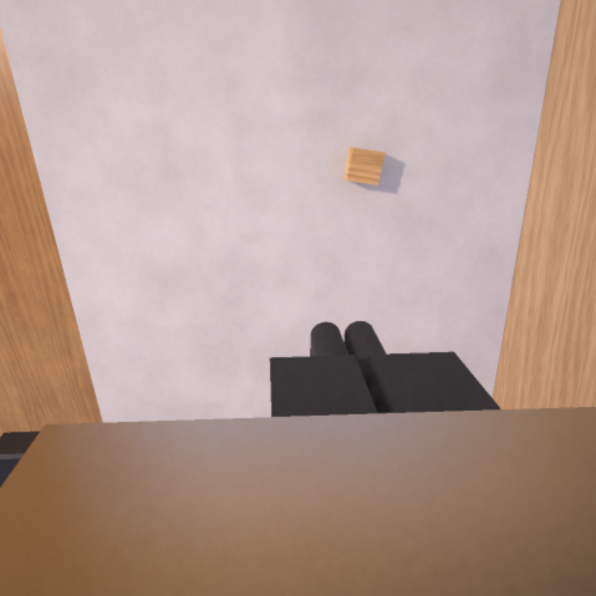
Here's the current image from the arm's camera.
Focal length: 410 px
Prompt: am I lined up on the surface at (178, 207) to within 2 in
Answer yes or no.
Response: No

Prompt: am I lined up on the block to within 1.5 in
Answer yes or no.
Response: No

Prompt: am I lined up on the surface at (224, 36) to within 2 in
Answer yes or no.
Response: No

